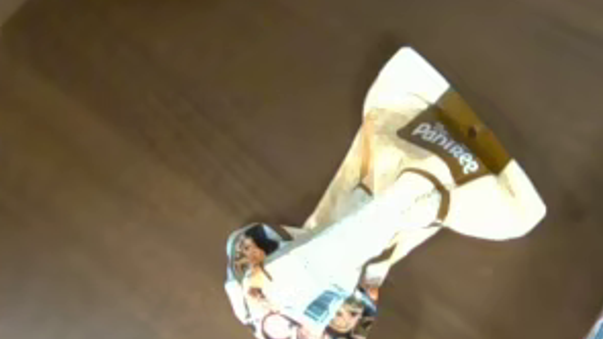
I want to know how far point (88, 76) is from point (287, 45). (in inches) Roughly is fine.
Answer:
That's roughly 7 in.
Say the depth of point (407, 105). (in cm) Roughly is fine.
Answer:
It's roughly 48 cm from the lens.
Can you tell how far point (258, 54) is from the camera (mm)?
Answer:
Looks like 544 mm.
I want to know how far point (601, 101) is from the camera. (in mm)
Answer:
The depth is 493 mm.
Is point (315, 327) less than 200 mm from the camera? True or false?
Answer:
False.
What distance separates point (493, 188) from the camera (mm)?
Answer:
441 mm from the camera.
